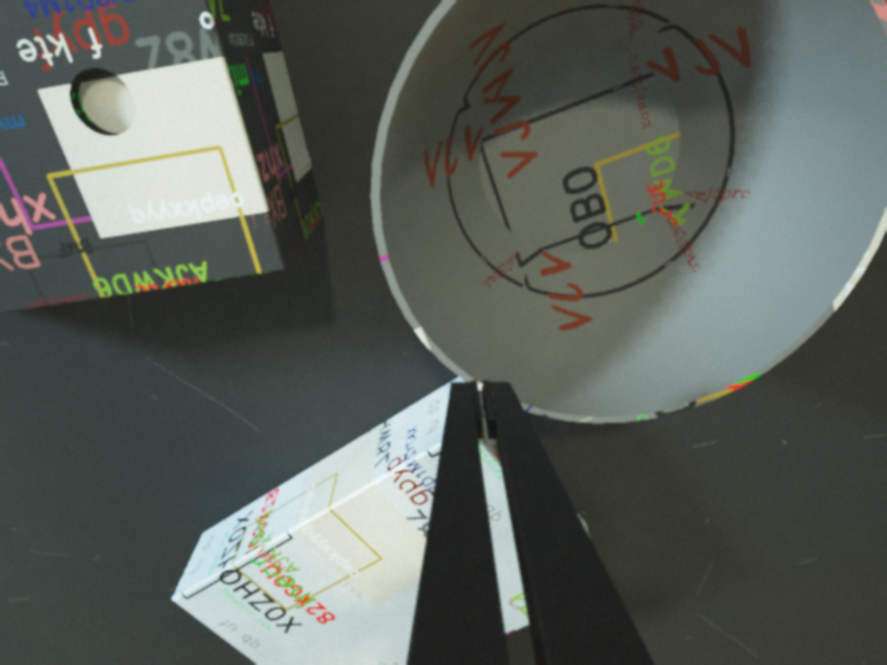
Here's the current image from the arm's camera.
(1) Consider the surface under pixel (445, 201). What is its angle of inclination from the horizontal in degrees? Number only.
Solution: 58
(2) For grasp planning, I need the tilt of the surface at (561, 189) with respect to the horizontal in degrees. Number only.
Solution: 0
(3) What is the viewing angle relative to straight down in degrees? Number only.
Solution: 26
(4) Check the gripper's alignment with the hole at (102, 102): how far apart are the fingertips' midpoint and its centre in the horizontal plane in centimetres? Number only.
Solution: 10
